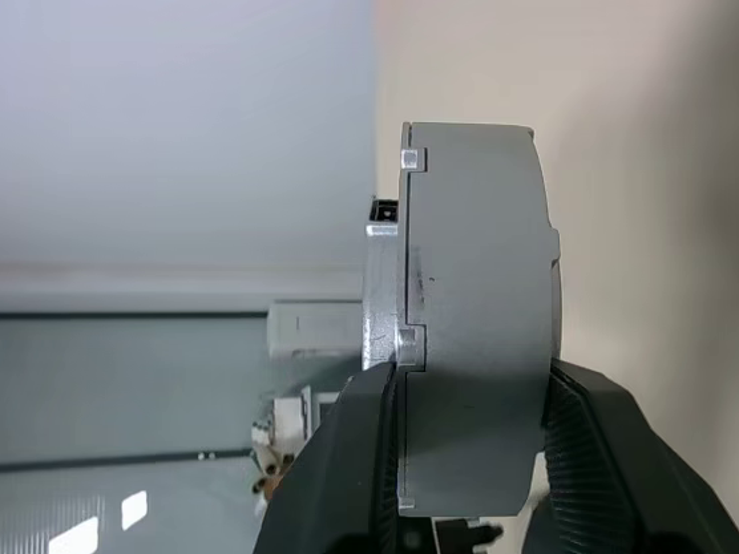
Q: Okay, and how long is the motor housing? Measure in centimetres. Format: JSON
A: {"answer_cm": 7.9}
